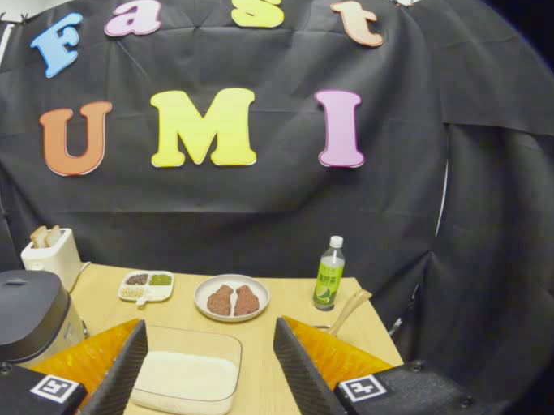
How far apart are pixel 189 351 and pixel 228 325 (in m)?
0.156

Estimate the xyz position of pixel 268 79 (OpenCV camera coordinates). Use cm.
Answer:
(-0.2, -51.5, 83.5)

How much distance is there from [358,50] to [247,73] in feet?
1.608

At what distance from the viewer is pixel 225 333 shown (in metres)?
0.523

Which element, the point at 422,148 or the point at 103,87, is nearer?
the point at 103,87

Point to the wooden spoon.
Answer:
[347,307]

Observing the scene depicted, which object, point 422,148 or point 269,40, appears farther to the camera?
point 422,148

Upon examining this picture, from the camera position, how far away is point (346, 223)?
0.942 metres

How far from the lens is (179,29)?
28.05 inches

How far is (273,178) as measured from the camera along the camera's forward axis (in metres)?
0.890

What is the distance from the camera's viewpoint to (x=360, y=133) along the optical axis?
35.27 inches

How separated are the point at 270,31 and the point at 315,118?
44.0 cm

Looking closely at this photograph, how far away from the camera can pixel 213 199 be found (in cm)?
86.8

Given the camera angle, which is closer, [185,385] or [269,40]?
[185,385]

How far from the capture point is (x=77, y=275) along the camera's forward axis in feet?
2.035

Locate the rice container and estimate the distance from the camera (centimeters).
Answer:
[186,374], 34.9 centimeters

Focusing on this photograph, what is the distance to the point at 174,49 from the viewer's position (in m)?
0.728

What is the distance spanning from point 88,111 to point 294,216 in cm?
85.1

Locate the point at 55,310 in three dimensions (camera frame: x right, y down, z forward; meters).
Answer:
(-0.342, 0.188, 0.272)
